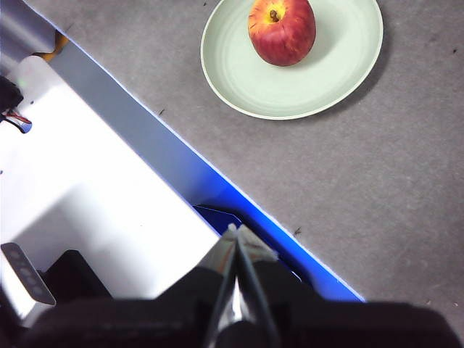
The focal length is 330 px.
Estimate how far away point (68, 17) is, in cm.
49.6
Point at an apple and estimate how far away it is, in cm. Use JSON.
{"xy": [280, 25], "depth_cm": 32.2}
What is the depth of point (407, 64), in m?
0.350
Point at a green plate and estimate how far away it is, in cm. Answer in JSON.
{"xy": [262, 90], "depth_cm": 38.1}
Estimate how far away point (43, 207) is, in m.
0.413
